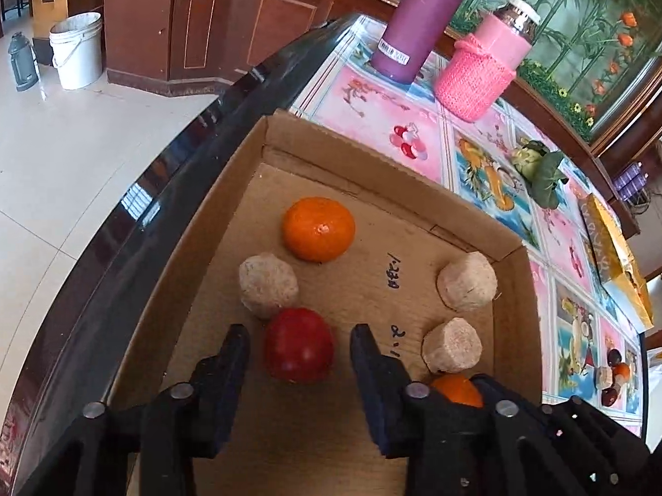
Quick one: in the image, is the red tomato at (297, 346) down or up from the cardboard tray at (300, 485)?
up
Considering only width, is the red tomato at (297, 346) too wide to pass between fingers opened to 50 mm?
no
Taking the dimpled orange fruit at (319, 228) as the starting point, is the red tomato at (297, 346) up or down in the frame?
down
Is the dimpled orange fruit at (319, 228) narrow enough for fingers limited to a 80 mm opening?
yes
